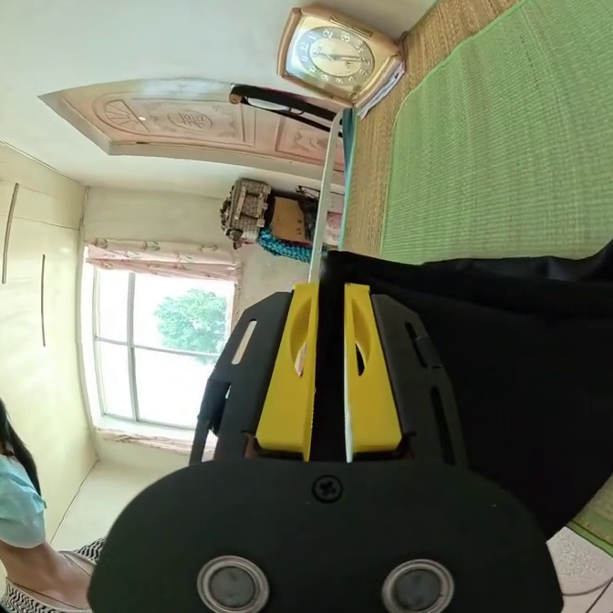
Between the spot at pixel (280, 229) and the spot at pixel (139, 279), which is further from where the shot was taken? The spot at pixel (139, 279).
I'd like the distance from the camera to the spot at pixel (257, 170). Roughly 7 feet.
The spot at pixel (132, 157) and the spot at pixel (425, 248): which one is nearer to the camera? The spot at pixel (425, 248).
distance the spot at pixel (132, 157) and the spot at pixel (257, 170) Roughly 4 feet.
